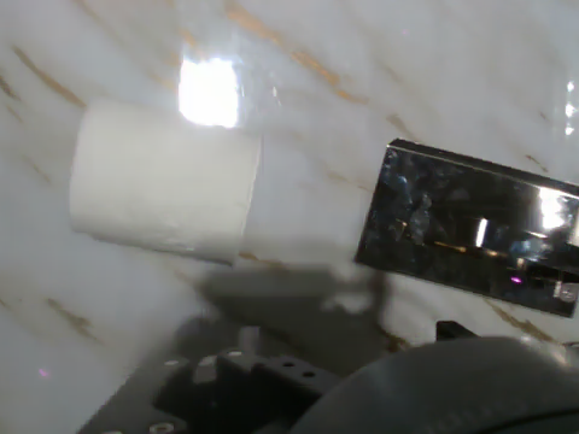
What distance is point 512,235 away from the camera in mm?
360

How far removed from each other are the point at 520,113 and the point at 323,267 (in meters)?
0.195

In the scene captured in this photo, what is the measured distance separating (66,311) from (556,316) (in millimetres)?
390

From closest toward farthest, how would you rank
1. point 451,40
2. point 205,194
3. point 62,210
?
point 205,194 < point 62,210 < point 451,40

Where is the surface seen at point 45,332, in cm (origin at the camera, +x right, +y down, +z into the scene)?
(-18.5, 8.8, 40.6)

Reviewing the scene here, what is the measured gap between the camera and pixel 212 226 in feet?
1.084

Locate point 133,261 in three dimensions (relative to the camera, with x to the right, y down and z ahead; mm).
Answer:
(-120, 34, 411)

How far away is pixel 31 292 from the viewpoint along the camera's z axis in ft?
1.319

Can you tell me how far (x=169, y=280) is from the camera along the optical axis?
16.40 inches

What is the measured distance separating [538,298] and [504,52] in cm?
19.6

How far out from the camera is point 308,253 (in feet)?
1.410

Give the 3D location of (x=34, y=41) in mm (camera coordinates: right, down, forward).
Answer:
(-187, -129, 393)

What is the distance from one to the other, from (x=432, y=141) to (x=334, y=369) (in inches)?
7.74

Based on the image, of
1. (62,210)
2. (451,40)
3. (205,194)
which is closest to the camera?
(205,194)

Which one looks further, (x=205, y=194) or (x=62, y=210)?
(x=62, y=210)

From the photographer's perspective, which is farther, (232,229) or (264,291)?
(264,291)

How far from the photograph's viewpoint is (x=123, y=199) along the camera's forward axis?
0.322 meters

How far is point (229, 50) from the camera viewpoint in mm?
411

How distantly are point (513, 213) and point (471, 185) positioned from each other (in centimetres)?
4.1

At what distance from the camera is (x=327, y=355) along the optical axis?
439 mm

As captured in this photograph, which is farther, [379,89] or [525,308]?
[525,308]

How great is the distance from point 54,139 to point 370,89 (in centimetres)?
24.2

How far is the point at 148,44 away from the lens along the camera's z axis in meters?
0.404
